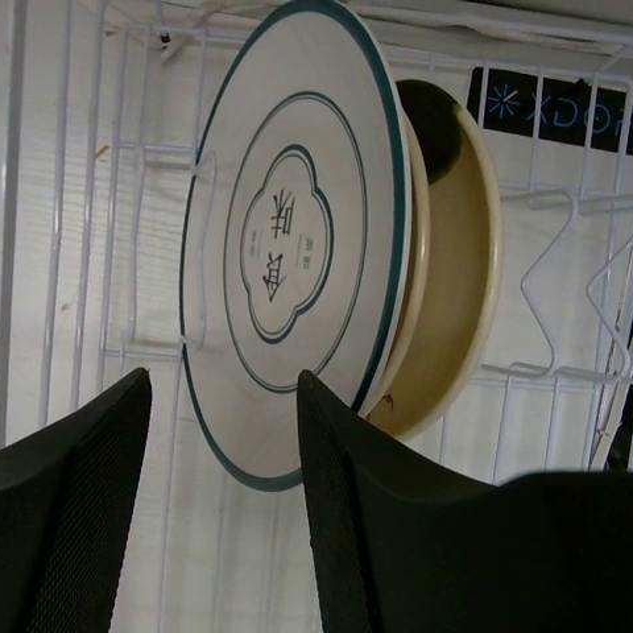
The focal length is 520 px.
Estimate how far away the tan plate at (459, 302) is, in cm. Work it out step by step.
Physical span ≈ 11.1 cm
Opposite edges: (426, 427), (456, 100)
Span in pixels = √((456 − 426)² + (427 − 100)²) = 328 px
Depth = focal length × physical span / span in pixels = 520 × 11.1 / 328 = 17.6 cm
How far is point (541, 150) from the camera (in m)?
0.294
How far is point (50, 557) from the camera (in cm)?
7.3
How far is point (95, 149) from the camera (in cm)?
29.0
